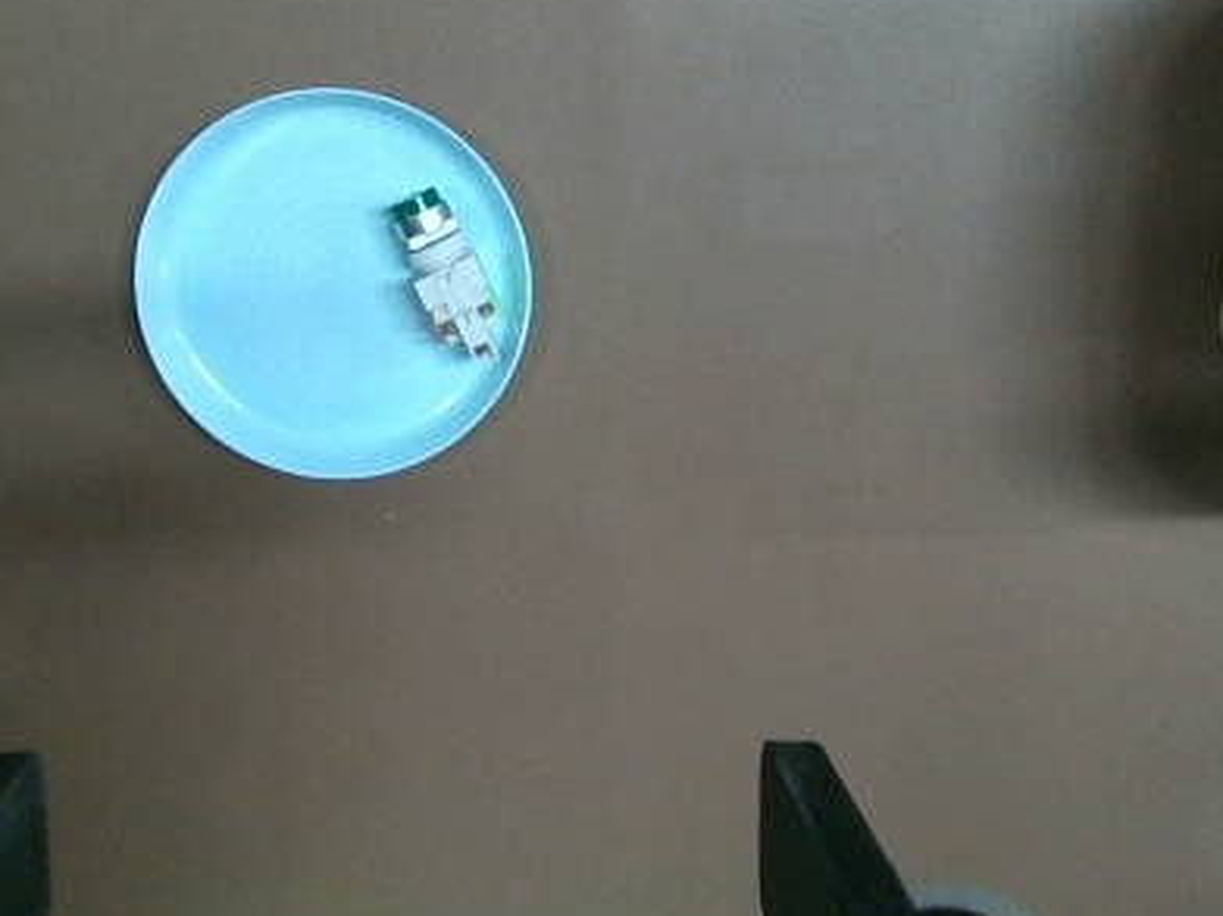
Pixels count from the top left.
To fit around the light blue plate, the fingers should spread 7 inches.
